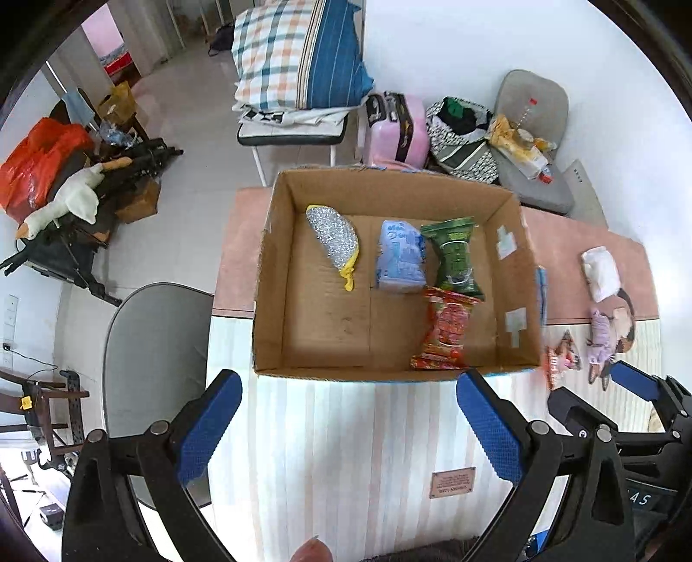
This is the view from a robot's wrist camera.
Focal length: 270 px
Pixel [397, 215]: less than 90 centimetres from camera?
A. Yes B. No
A. Yes
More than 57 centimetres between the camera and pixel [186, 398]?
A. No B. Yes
A. No
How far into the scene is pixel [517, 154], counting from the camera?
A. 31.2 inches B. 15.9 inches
A. 31.2 inches
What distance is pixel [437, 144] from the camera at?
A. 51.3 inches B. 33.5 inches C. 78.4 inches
B. 33.5 inches
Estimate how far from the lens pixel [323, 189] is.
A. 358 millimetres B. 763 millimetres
A. 358 millimetres
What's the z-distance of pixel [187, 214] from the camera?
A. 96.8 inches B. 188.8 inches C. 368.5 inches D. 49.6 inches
D. 49.6 inches
